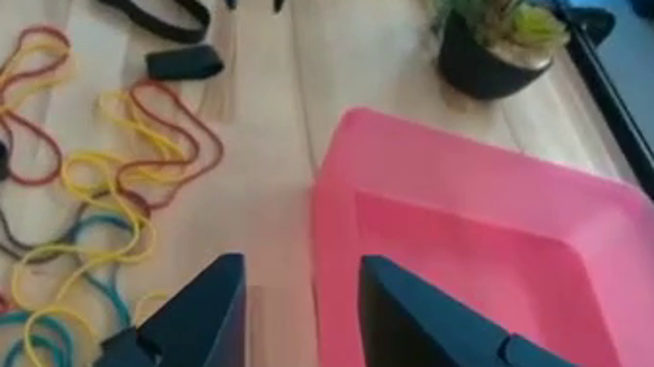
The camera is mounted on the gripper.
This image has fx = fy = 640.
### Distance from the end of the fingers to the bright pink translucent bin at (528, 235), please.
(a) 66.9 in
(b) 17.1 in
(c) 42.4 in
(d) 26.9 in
b

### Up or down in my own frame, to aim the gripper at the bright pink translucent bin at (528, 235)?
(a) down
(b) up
a

